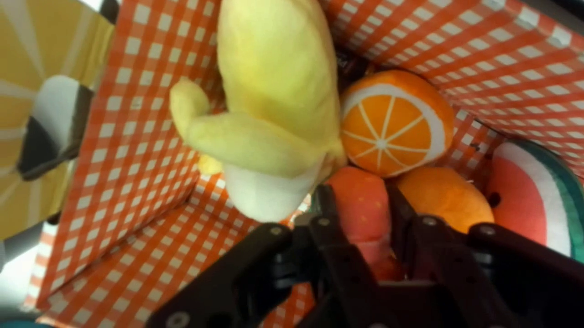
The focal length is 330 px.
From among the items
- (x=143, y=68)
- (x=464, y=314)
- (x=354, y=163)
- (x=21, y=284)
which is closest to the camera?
(x=464, y=314)

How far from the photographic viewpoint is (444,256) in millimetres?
98

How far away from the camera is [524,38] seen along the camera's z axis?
0.306 ft

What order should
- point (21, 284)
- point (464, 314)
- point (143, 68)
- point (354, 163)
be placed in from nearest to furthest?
point (464, 314), point (143, 68), point (354, 163), point (21, 284)

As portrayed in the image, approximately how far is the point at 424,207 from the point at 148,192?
0.438ft

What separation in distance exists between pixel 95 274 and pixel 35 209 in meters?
0.06

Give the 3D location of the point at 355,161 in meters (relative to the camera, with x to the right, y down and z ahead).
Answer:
(0.031, -0.002, 0.164)

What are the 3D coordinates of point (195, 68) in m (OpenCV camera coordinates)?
(-0.041, -0.040, 0.140)

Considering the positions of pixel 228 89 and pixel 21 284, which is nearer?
pixel 228 89

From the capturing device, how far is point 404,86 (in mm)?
149

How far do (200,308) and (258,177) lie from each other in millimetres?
67

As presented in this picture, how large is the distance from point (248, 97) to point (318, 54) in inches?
1.18

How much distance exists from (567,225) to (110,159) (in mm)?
195

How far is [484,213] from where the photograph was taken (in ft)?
0.52

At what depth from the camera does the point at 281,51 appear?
0.12 meters

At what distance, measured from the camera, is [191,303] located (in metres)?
0.09

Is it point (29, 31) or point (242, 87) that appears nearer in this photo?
point (29, 31)

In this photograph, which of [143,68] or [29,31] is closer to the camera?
[29,31]

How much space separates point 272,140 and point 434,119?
0.247 ft

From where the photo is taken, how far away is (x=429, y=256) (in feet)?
0.34

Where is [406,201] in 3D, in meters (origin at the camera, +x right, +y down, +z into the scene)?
(0.050, 0.016, 0.147)

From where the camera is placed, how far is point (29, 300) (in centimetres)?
13.3

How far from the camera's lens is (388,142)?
15.4cm
